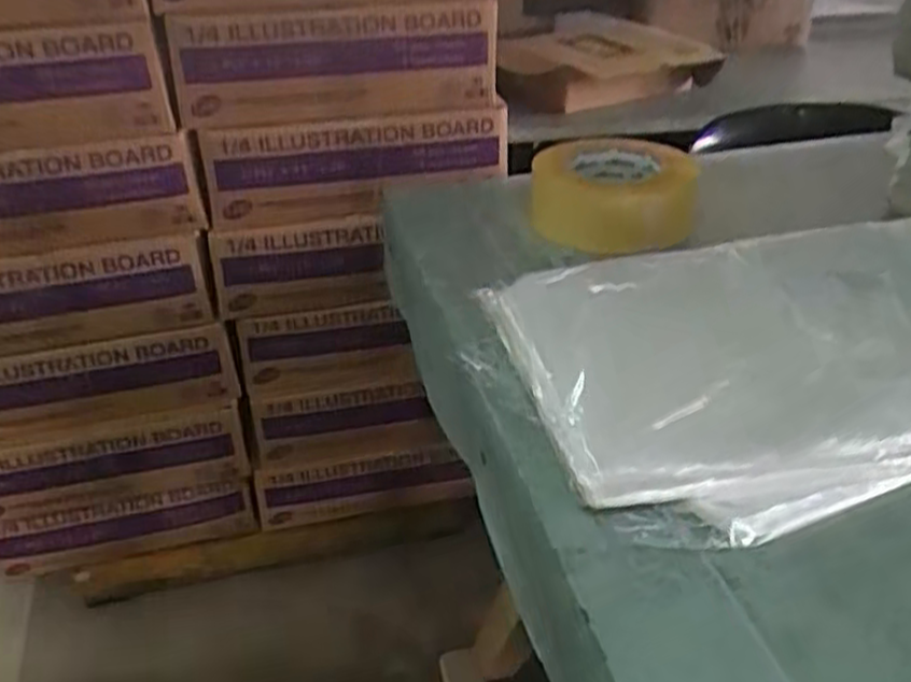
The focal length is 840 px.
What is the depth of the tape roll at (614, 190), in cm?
73.1
